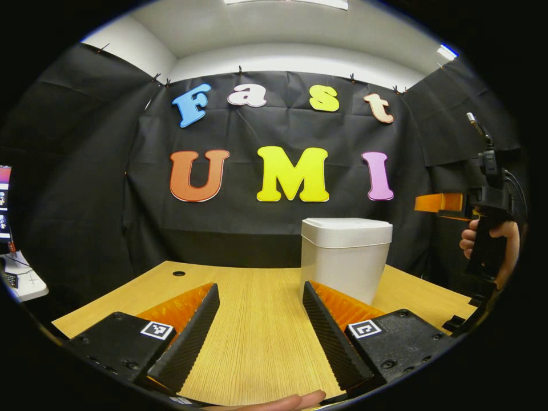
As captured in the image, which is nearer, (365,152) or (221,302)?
(221,302)

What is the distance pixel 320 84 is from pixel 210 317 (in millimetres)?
1314

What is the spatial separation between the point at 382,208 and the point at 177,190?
100.9 centimetres

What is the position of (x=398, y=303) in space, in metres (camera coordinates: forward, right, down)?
(0.365, 0.372, 0.321)

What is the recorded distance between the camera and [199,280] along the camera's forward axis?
560mm

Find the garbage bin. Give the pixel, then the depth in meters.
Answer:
(345, 260), 0.324 meters

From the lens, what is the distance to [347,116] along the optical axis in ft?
2.917

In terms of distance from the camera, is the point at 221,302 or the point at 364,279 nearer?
the point at 364,279

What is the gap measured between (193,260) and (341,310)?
782 millimetres

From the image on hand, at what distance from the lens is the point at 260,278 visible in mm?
632

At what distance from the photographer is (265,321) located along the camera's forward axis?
0.352 m

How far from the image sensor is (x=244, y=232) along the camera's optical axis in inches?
29.99

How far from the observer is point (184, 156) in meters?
0.764

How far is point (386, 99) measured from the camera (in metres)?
0.879

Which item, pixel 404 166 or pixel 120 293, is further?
pixel 404 166

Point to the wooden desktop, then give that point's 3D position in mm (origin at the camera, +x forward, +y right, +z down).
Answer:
(254, 319), at (355, -42, 311)

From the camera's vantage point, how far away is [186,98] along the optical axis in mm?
785

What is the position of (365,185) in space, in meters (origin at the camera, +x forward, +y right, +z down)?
(0.832, 0.458, -0.118)

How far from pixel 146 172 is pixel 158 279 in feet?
1.866
